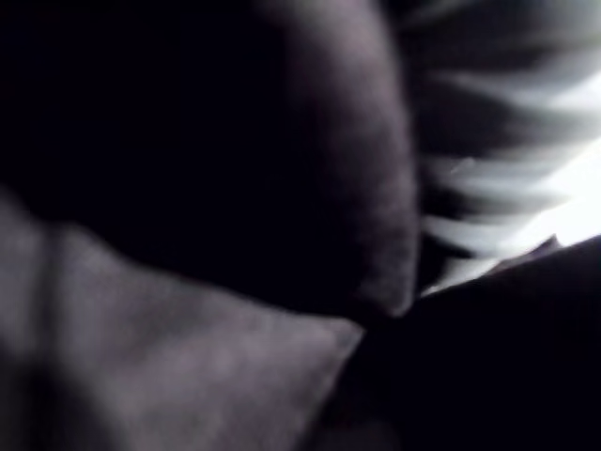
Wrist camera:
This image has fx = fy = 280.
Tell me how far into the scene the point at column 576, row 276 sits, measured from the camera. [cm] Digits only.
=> 7.2
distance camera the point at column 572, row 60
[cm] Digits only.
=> 6.6
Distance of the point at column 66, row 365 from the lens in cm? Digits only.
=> 5.7
